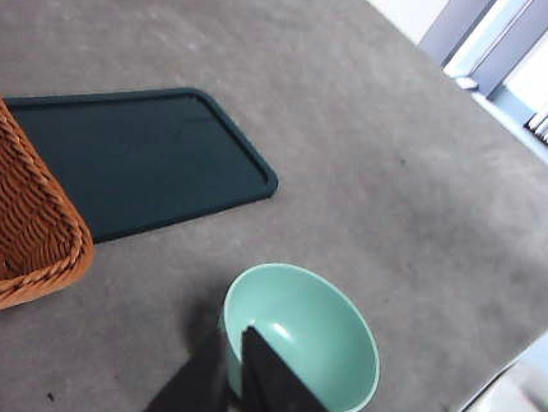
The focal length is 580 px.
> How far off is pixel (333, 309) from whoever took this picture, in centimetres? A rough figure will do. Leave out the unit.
45
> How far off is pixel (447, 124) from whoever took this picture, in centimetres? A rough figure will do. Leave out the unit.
93
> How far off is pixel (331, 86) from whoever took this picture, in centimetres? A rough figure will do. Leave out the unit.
84
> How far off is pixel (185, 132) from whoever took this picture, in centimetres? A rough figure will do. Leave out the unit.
59
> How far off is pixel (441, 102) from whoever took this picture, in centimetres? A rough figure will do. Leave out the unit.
98
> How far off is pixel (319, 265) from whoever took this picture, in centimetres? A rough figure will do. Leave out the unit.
55
